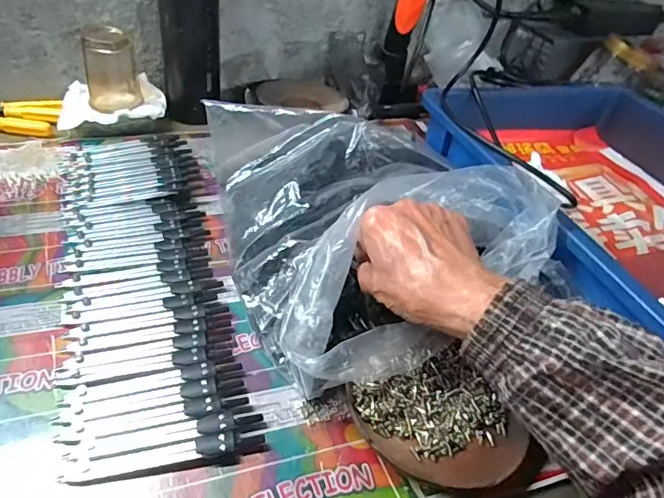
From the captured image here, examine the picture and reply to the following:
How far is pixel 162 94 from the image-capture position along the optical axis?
0.576m

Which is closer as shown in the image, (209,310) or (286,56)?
(209,310)

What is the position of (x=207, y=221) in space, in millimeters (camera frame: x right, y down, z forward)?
(-117, -26, 455)

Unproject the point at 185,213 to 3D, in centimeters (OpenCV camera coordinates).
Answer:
(-13.7, -3.3, 45.2)

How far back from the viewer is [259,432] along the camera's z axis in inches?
12.03

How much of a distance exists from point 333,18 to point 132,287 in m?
0.454

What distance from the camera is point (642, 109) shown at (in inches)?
24.56

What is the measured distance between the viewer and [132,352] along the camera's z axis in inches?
13.09

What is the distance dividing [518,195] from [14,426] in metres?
0.386

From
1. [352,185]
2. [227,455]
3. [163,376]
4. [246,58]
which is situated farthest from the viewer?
[246,58]

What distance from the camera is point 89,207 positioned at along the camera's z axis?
438 millimetres

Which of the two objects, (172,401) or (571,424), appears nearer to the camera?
(571,424)

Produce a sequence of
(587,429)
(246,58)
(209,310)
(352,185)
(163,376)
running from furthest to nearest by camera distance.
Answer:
(246,58) → (352,185) → (209,310) → (163,376) → (587,429)

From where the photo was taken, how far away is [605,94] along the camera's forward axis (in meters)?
0.643

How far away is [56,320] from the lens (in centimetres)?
34.6

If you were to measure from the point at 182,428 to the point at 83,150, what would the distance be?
13.33 inches

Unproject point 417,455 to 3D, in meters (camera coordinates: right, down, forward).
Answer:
(0.051, 0.125, 0.303)

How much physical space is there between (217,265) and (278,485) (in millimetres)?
189

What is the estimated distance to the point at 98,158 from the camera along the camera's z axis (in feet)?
1.594

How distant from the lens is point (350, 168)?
17.46 inches

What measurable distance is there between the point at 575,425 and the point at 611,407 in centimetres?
1.9

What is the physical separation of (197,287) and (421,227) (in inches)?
7.09

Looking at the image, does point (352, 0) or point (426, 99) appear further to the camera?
point (352, 0)
